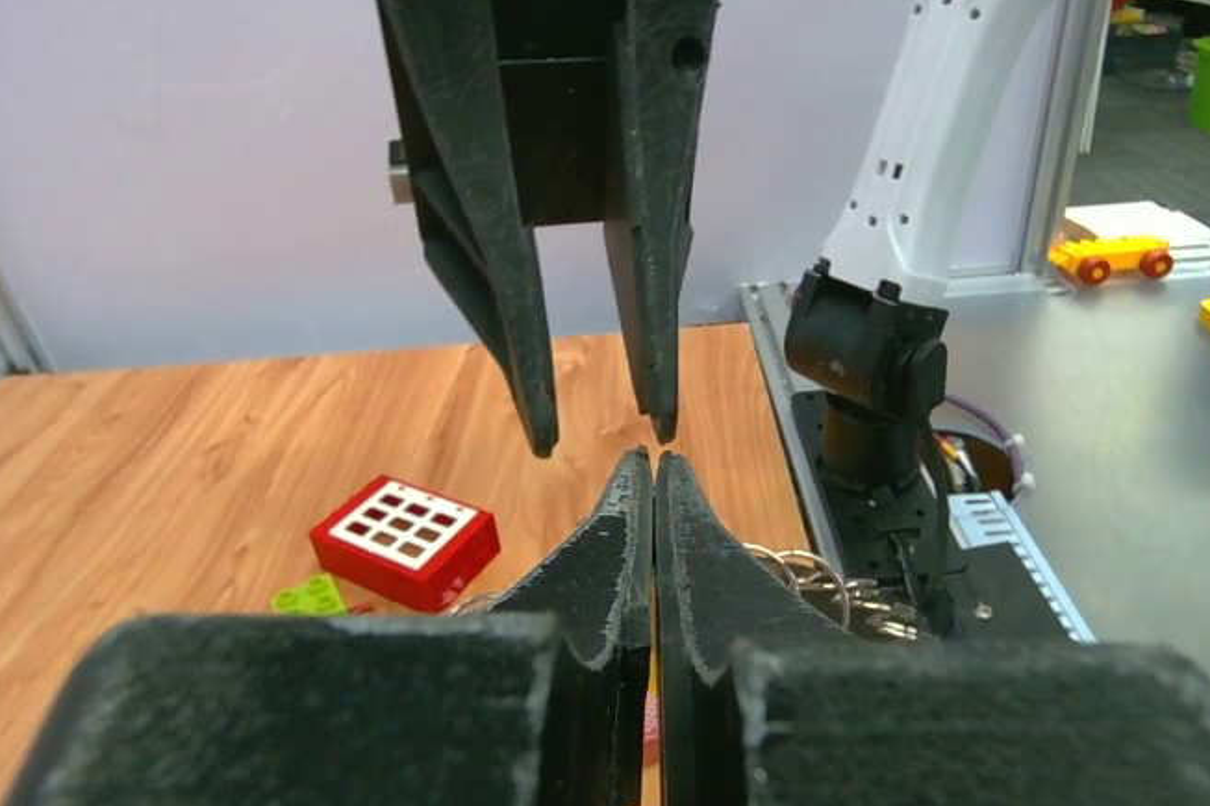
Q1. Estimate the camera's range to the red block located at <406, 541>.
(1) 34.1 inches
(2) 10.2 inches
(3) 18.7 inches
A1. 3

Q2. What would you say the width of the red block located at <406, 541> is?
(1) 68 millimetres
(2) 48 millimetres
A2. 1

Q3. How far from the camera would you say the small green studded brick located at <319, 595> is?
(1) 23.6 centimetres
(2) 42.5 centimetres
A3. 2

